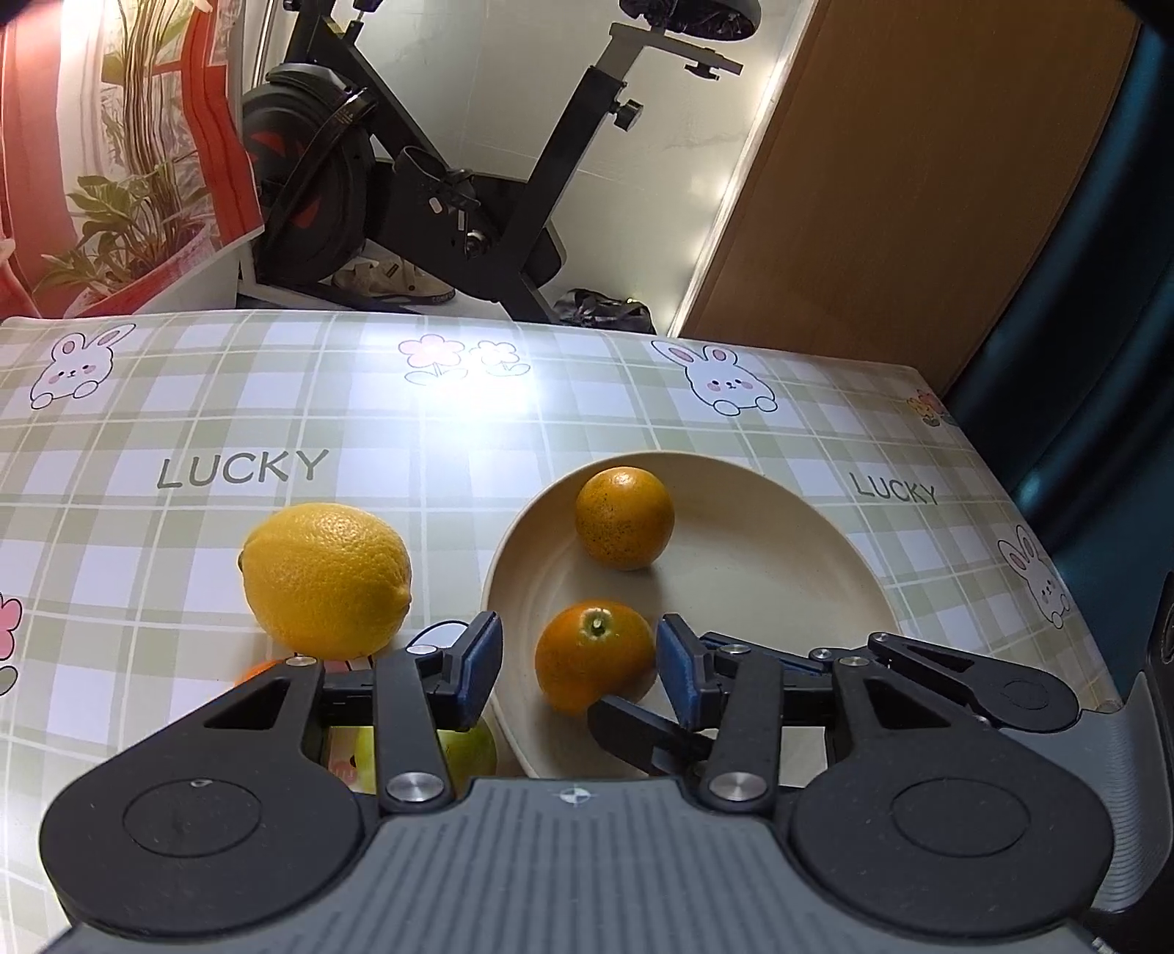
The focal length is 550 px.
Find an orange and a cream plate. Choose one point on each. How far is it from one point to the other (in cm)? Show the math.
Orange: pixel (625, 518), depth ~ 20.7 cm
Cream plate: pixel (752, 564), depth ~ 25.0 cm
Offset across the image ~ 6.9 cm
Depth offset = 25.0 - 20.7 = 4.3 cm
Straight-line distance = sqrt(offset across the image**2 + depth offset**2) = sqrt(6.9**2 + 4.3**2) = 8.1 cm
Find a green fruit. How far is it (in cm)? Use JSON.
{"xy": [470, 753], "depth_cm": 14.0}
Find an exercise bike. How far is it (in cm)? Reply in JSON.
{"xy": [483, 233], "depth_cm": 83.3}
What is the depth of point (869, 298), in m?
0.46
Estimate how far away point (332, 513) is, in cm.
16.5
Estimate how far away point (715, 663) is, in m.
0.11
